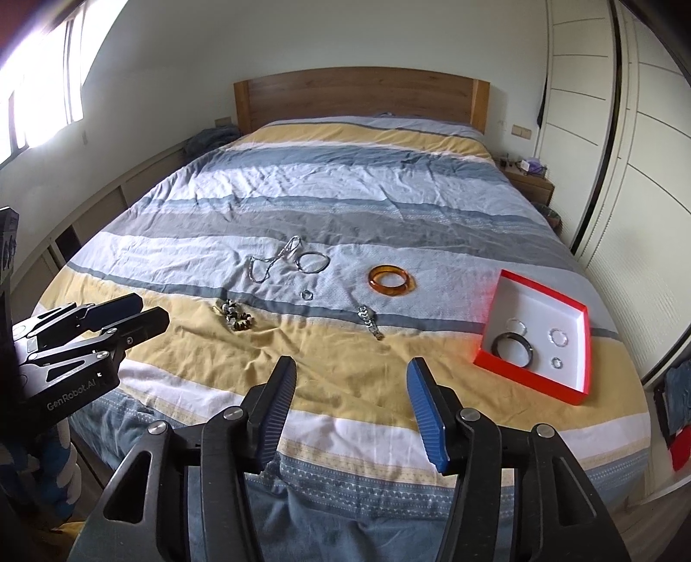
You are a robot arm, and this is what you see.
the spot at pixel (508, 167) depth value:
1445 mm.
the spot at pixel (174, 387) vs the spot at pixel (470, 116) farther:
The spot at pixel (470, 116).
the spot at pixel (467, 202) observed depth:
752 mm.
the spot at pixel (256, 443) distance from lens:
71 mm.
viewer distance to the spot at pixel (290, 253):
546 mm.
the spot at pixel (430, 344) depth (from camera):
381 mm.
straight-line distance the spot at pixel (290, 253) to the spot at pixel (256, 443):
503 mm.
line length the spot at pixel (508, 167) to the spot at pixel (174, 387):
2023 mm.
